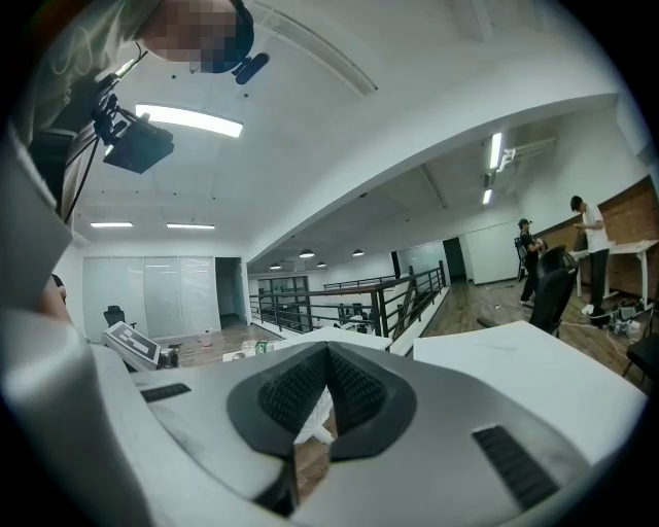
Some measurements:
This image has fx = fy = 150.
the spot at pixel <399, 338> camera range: 1.97 meters.
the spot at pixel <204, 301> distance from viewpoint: 3.86 meters.
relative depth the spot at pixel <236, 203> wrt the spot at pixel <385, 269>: -2.13 meters.
